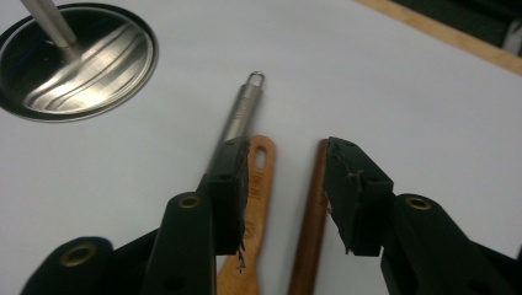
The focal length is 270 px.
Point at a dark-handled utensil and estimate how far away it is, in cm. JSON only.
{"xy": [314, 203], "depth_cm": 19.2}
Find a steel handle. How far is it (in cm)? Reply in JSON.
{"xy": [243, 113], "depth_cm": 22.4}
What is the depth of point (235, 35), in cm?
28.2
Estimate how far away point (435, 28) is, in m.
0.329
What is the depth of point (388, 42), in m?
0.299
